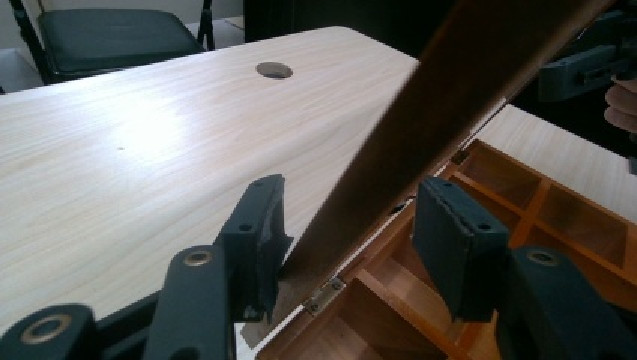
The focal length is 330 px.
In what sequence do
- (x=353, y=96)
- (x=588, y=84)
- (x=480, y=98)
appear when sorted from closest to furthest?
(x=480, y=98) → (x=588, y=84) → (x=353, y=96)

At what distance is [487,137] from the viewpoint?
40.8cm

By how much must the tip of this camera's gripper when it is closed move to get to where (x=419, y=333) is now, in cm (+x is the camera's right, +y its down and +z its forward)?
(4.0, 6.7, 4.4)

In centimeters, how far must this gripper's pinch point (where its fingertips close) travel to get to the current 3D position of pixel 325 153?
21.7

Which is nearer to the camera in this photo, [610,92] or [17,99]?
[610,92]

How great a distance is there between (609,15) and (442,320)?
9.64 inches

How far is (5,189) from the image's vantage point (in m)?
0.234

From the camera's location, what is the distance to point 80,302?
7.39 inches

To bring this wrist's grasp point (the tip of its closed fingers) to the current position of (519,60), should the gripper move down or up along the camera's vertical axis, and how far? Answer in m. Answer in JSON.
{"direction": "up", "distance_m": 0.020}

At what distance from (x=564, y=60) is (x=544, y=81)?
0.048ft

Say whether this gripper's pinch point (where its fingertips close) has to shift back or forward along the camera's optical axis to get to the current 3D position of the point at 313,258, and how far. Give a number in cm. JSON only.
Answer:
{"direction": "back", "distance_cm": 3.7}

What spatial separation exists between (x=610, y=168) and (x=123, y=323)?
530mm

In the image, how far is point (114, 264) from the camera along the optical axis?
208 millimetres

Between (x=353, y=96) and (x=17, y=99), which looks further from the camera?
(x=353, y=96)

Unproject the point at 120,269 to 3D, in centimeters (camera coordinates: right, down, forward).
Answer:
(-12.6, 5.7, 20.6)

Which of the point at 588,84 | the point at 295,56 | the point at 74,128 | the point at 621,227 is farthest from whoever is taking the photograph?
the point at 295,56

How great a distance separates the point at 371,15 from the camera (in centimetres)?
116.0

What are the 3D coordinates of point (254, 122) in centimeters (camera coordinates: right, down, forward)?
(-6.8, -6.1, 34.5)

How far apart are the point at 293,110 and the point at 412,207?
0.682ft

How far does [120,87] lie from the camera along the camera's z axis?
35.0 cm

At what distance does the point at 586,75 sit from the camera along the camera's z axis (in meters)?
0.192

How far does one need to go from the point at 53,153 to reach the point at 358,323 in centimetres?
27.5

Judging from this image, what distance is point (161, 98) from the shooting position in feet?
1.145

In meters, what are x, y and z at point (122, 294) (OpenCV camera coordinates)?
(-0.118, 0.069, 0.195)

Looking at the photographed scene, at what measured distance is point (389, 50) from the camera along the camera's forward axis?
571 millimetres

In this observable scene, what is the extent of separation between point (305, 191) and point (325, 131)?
0.316ft

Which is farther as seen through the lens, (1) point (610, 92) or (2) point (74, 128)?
(2) point (74, 128)
